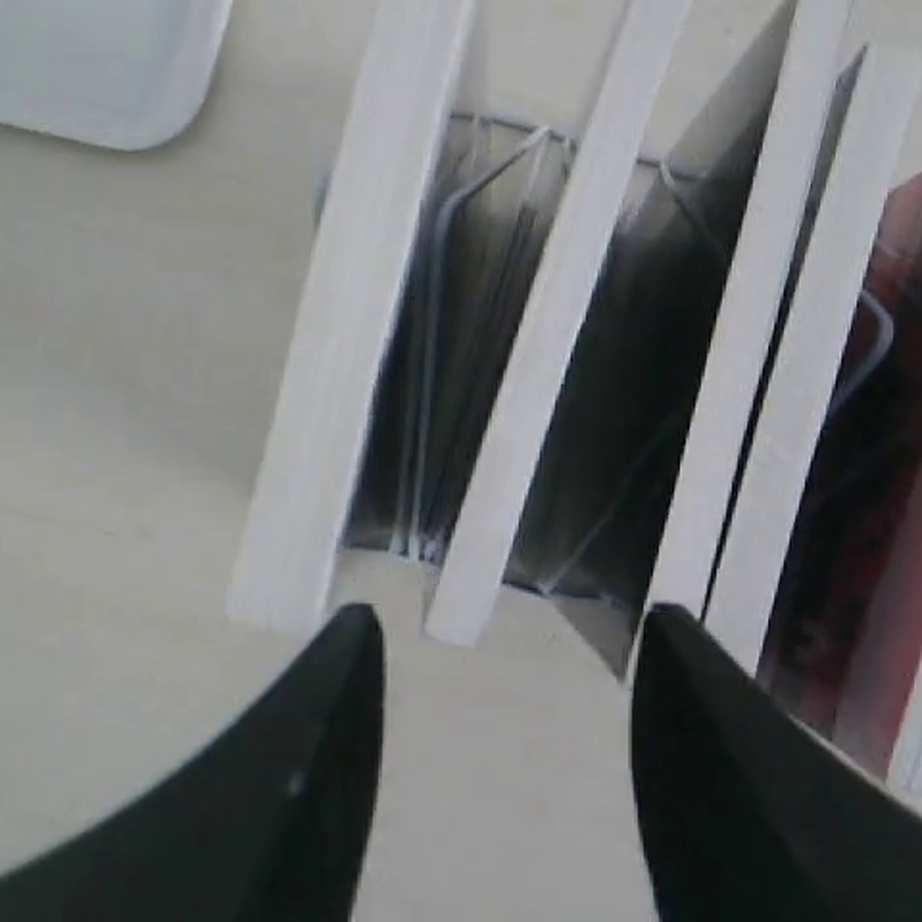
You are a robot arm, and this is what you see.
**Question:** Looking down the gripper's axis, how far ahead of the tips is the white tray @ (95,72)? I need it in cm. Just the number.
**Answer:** 32.7

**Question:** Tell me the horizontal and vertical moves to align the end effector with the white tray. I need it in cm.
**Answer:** 17.4 left, then 7.0 up

